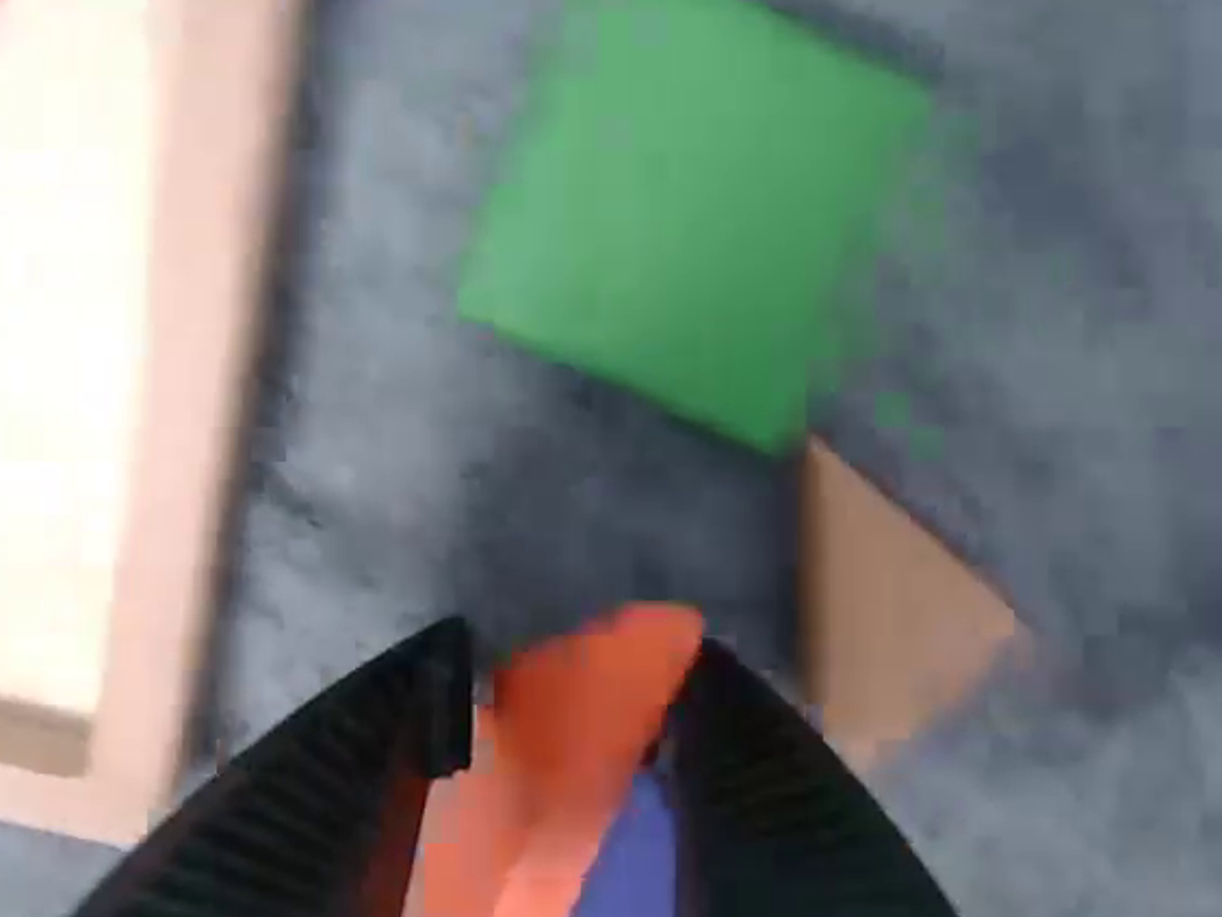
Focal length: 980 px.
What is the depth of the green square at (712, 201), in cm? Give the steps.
Actual span ≈ 3.4 cm
Endpoints: (517, 126), (869, 262)
Span in pixels = √((869 − 517)² + (262 − 126)²) = 377 px
Depth = focal length × actual span ÷ span in pixels = 980 × 3.4 ÷ 377 = 8.8 cm
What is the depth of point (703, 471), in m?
0.11
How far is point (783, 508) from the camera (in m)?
0.11
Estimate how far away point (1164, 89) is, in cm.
9.2
